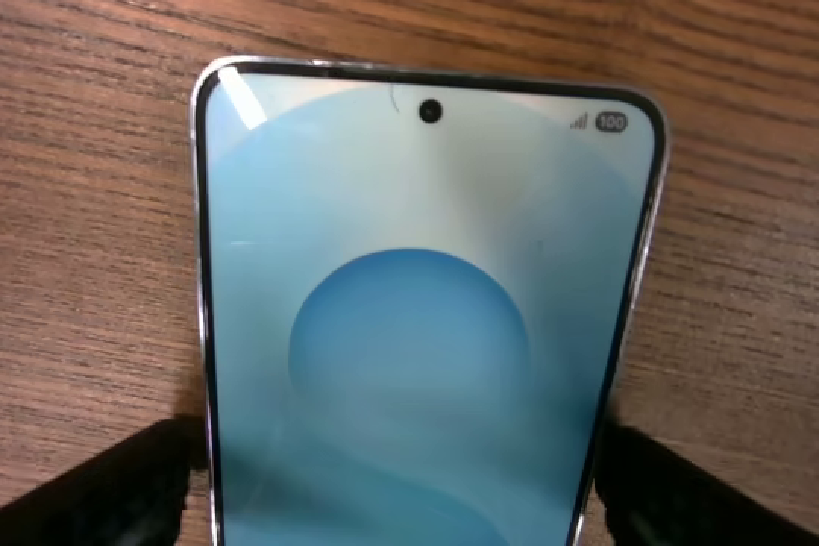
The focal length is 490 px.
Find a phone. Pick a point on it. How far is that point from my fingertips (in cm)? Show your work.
Where the fingertips would meet: at (396, 448), depth ≈ 9.5 cm
Phone: at (425, 203), depth ≈ 7.9 cm
Ahead = object depth − fingertip depth = 7.9 − 9.5 = -1.6 cm
Right of the fingertips ≈ 0.5 cm
Down from the fingertips ≈ -4.5 cm
Total distance = √(ahead² + right² + down²) = √((-1.6)² + 0.5² + (-4.5)²) = 4.8 cm
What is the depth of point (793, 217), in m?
0.084
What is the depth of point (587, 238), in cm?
8.2
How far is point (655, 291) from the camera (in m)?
0.088
